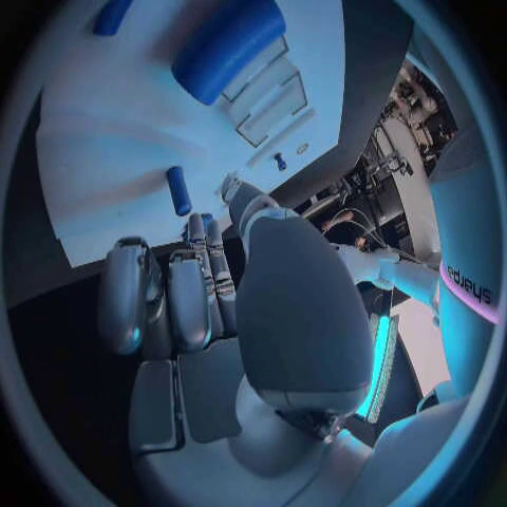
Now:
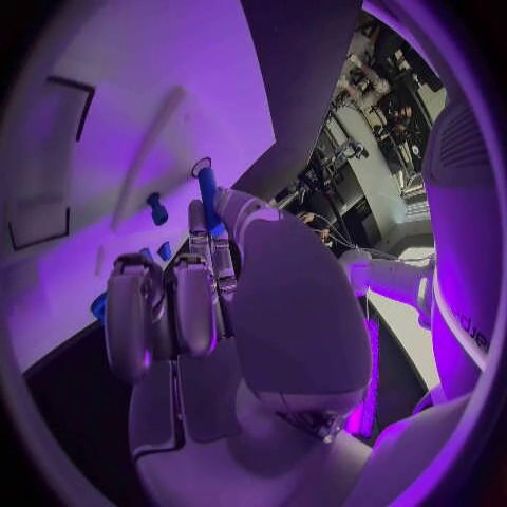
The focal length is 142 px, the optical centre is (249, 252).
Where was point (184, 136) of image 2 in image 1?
[304, 129]
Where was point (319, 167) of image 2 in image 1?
[363, 172]
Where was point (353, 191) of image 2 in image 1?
[393, 206]
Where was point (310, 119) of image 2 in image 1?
[361, 133]
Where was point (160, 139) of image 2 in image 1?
[296, 126]
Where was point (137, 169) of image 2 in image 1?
[281, 135]
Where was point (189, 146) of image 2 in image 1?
[303, 134]
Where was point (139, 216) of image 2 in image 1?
[264, 162]
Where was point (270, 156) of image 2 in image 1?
[331, 153]
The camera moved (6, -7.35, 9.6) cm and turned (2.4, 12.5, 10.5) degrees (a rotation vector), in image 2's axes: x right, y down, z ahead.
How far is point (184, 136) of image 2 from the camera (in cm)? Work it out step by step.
In image 1: (304, 129)
Lens distortion: too large to triangulate
Depth by eye ≈ 8.2 cm
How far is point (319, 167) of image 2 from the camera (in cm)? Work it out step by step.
In image 1: (363, 172)
Lens distortion: too large to triangulate
Depth by eye ≈ 51.9 cm
